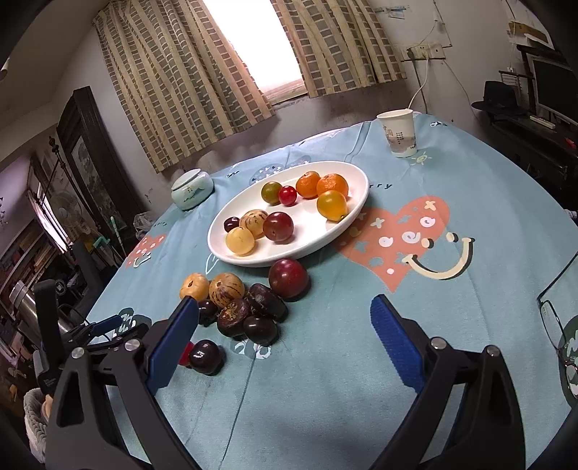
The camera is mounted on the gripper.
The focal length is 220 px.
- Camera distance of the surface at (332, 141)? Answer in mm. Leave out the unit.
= 543
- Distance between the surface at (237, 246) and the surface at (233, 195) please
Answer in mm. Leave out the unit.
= 282
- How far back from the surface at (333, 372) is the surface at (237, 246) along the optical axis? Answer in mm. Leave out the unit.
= 141
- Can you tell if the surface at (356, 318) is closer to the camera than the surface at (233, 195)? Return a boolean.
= true
